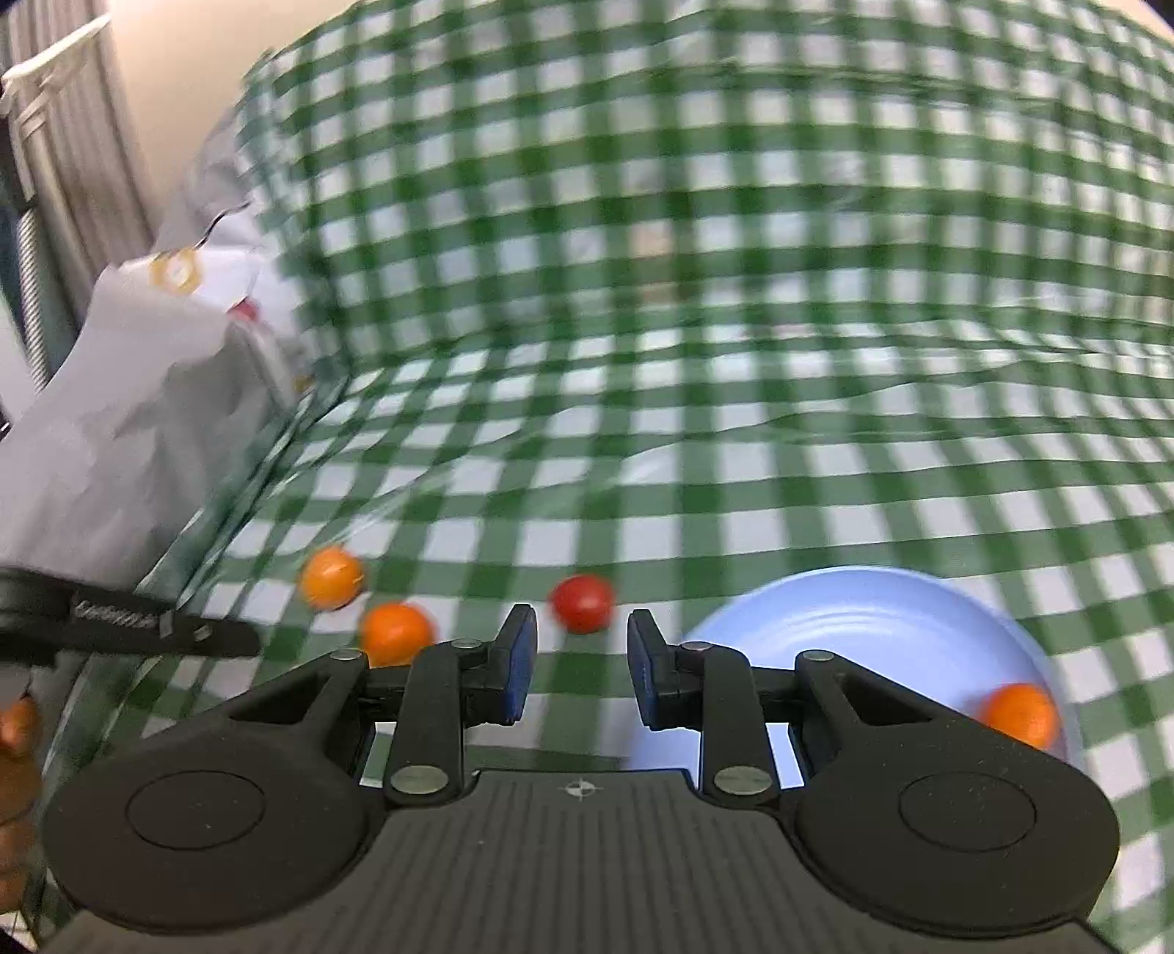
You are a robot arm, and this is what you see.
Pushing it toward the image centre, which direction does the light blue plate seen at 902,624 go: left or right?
left

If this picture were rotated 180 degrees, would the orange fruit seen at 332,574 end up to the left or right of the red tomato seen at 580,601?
right

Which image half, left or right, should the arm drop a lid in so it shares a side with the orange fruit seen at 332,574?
left

